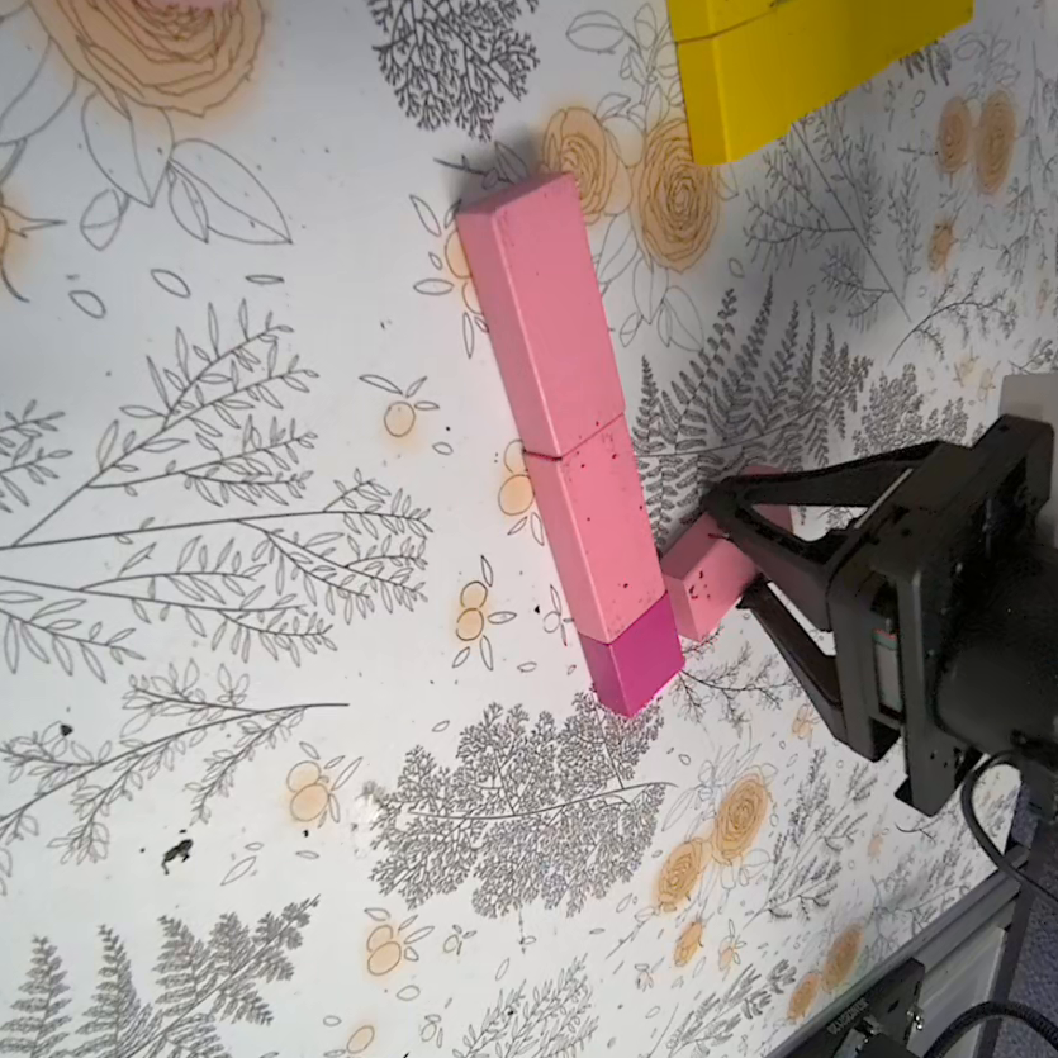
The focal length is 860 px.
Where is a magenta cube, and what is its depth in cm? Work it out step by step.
Location: (636, 670)
Endpoints: (592, 685), (679, 638)
Apparent size = sqrt((679 - 592)^2 + (685 - 638)^2) = 99 px
Real size ≈ 3.2 cm
Distance = focal length * real size / apparent size = 860 * 3.2 / 99 = 27.8 cm
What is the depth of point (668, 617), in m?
0.279
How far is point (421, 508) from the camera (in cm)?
22.0
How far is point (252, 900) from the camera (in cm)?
21.5
